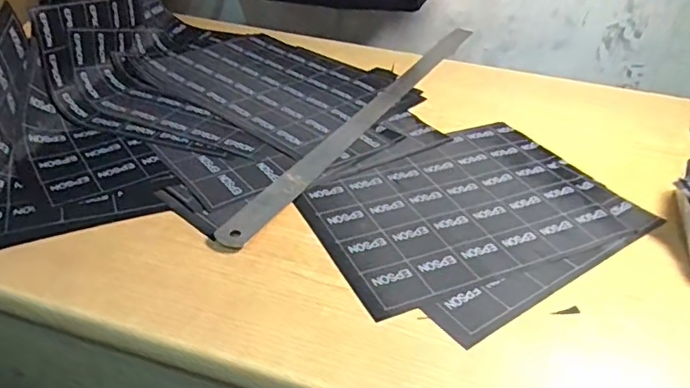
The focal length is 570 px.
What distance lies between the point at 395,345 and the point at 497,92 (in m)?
0.428

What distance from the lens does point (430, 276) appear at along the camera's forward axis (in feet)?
1.406

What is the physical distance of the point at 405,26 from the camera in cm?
92.7

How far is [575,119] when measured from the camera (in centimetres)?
65.8

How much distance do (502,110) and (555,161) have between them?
0.112 m

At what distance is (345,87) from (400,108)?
0.078m

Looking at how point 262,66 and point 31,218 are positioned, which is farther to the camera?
point 262,66

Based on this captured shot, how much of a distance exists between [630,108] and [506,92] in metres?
0.148

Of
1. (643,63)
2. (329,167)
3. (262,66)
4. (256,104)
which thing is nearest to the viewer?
(329,167)

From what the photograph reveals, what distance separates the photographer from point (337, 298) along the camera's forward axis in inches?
15.96

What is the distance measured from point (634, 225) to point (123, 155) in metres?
0.464

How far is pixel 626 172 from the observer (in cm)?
56.4

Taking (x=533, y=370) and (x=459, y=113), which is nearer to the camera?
(x=533, y=370)

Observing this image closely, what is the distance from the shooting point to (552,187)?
1.756ft

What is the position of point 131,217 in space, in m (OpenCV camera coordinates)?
(-0.174, 0.020, 0.468)

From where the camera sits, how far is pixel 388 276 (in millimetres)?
426

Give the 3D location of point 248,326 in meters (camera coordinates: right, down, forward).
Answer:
(-0.064, 0.089, 0.382)

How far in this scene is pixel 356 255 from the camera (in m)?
0.443

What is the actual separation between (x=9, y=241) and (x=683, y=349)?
493 millimetres

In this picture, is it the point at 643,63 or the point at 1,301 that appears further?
the point at 643,63

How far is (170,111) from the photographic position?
614 mm

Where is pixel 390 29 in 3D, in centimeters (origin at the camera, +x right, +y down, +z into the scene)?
(7.4, -26.8, 93.4)

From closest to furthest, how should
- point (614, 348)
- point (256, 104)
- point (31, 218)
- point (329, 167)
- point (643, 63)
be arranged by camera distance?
point (614, 348)
point (31, 218)
point (329, 167)
point (256, 104)
point (643, 63)
